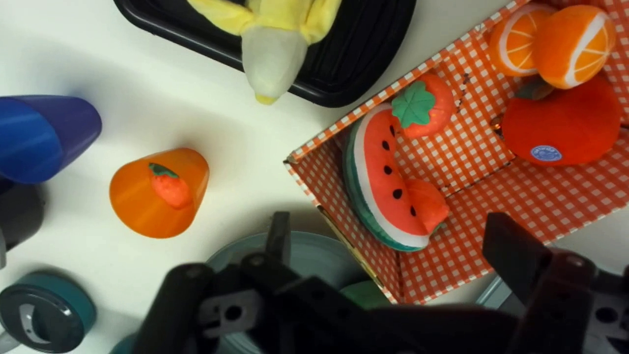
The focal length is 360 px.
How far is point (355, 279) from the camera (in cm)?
43.0
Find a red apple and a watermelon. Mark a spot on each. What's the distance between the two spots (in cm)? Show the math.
Red apple: at (560, 123), depth ≈ 27.4 cm
Watermelon: at (381, 182), depth ≈ 30.1 cm
Gap in the image plane ≈ 13.9 cm
Depth gap = 30.1 - 27.4 = 2.7 cm
Straight-line distance = √(gap in the image plane² + depth gap²) = √(13.9² + 2.7²) = 14.2 cm
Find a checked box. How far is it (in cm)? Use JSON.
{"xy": [462, 256], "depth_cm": 32.7}
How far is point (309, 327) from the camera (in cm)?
8.6
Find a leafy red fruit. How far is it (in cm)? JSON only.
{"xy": [425, 105], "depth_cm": 29.6}
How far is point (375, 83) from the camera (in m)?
0.35
